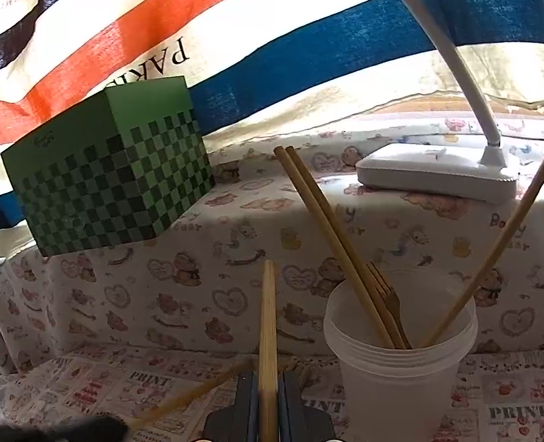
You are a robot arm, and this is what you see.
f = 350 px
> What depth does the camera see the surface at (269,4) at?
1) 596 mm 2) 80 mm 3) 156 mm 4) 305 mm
4
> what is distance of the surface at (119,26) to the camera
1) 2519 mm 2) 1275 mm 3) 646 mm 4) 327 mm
4
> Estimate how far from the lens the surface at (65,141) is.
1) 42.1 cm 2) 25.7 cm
2
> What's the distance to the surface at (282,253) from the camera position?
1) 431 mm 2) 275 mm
2
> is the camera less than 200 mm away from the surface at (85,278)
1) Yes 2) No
2
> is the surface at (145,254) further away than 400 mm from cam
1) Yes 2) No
2
